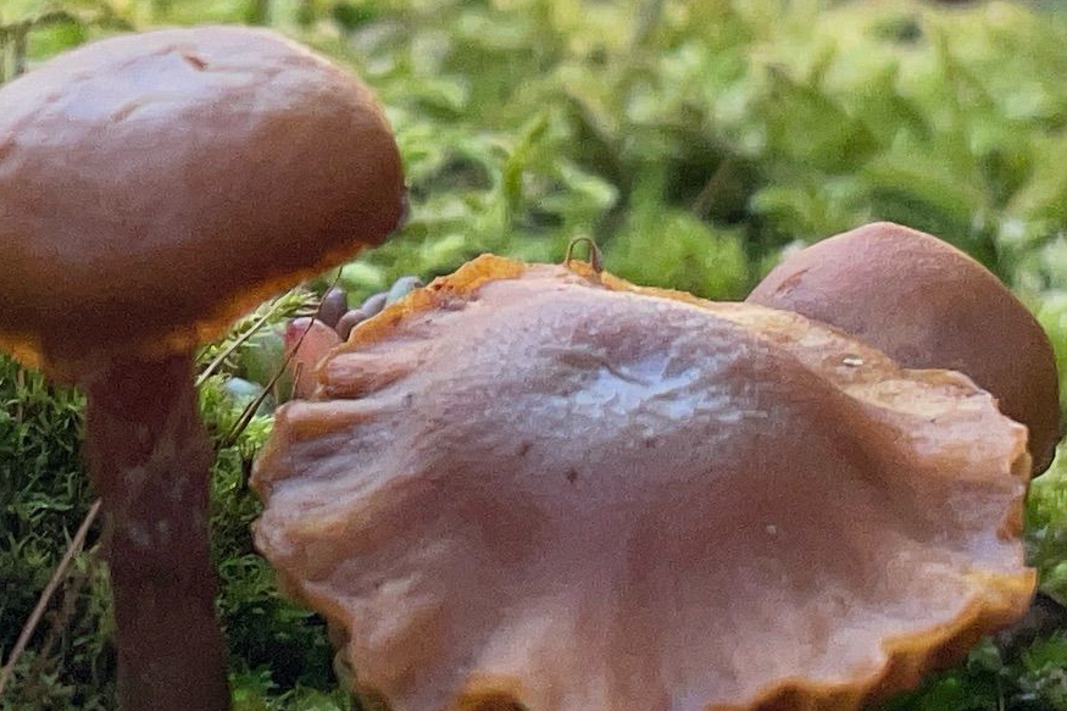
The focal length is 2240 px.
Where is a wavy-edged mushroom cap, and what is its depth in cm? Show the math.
Location: (638, 511)
Edge pixels: (257, 489), (1018, 540)
Apparent size = sqrt((1018 - 257)^2 + (540 - 489)^2) = 763 px
Actual size: about 2.9 cm
Depth = focal length * actual size / apparent size = 2240 * 2.9 / 763 = 8.5 cm
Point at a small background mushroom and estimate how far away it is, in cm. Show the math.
Location: (928, 316)
Edge pixels: (794, 250), (1060, 389)
Apparent size = sqrt((1060 - 794)^2 + (389 - 250)^2) = 300 px
Actual size: about 1.4 cm
Depth = focal length * actual size / apparent size = 2240 * 1.4 / 300 = 10.5 cm
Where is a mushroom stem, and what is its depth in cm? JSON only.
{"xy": [160, 555], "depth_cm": 9.0}
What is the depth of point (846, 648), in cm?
8.0
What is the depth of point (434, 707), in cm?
8.1
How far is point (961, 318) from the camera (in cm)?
10.0
